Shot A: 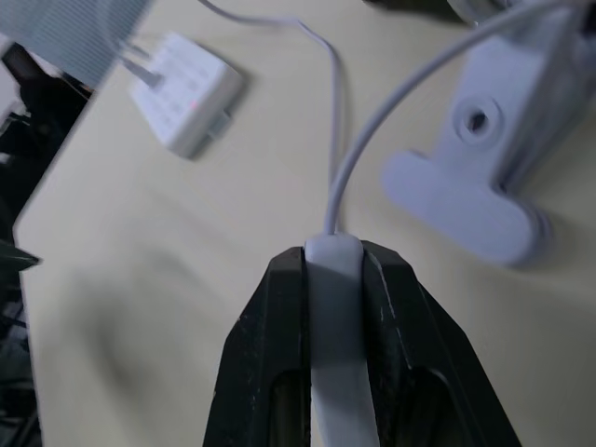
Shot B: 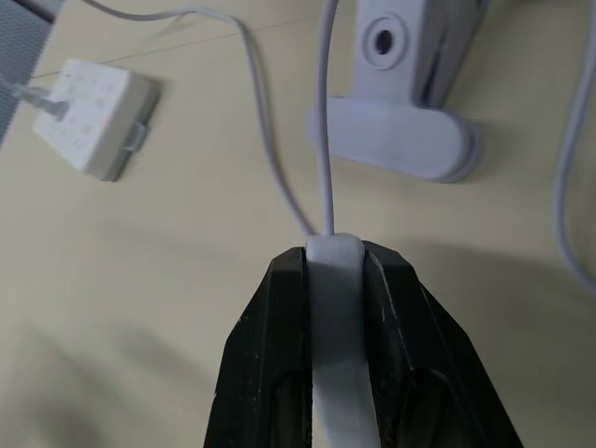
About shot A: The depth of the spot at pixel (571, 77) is 134 mm.
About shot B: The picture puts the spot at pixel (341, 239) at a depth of 87 mm.
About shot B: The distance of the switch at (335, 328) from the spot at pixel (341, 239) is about 20 mm.
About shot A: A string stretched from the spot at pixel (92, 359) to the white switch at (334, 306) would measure 304 mm.
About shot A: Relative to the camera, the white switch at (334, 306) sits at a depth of 81 mm.
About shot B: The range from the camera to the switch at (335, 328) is 81 mm.
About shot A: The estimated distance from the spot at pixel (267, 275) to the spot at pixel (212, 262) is 185 mm.
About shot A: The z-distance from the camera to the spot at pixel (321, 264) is 84 mm.
